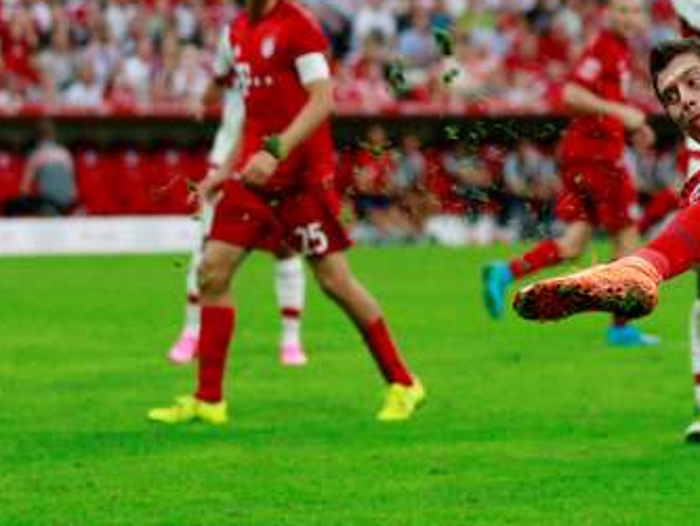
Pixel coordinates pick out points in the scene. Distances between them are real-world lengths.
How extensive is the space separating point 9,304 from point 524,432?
17.5 meters

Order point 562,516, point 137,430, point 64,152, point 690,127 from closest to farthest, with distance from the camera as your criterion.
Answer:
point 690,127, point 562,516, point 137,430, point 64,152

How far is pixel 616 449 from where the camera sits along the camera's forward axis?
2093cm

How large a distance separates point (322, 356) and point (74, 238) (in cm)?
2764

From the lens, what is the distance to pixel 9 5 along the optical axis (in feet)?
191

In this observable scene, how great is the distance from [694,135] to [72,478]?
6169 mm

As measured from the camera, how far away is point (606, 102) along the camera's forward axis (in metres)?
26.8

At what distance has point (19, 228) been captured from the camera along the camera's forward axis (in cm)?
5686

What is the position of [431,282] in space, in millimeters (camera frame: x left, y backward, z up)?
(-826, -45213, -201)

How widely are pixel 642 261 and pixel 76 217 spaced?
47.5 metres

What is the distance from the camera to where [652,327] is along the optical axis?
3504cm

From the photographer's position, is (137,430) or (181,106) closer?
(137,430)

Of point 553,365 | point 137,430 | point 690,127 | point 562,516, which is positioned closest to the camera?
point 690,127

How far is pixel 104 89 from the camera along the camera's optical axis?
193ft

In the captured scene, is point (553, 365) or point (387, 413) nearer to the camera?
point (387, 413)

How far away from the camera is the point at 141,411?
24.0 meters

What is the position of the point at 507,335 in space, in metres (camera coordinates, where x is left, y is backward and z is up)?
(-1.17, -33.43, -0.54)

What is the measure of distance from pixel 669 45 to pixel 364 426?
9.45 metres

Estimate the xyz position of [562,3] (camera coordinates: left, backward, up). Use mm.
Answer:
(-3089, -65274, 3777)

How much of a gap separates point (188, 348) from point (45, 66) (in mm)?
28580

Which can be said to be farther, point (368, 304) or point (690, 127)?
point (368, 304)

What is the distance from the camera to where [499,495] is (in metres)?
18.1

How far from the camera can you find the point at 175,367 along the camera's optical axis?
29.2m
